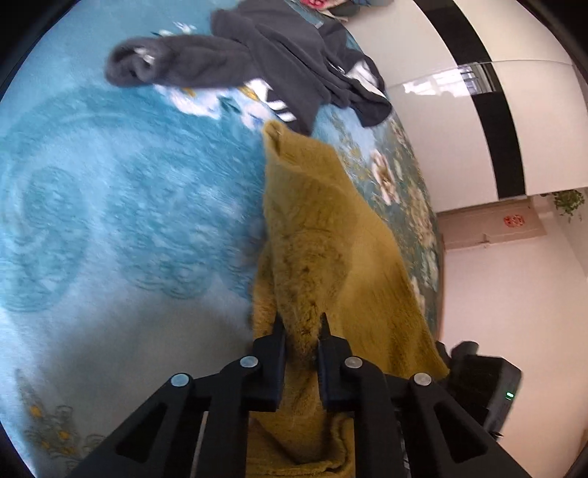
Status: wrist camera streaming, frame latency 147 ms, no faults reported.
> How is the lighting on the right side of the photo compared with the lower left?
Brighter on the right
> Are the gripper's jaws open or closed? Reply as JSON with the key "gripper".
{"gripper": "open"}
> What's the range from the camera to the blue floral bedspread at pixel 110,221 in cm?
about 11.0 cm
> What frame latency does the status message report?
The reported frame latency is 147 ms.
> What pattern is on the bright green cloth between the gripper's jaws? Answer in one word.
Mustard-coloured
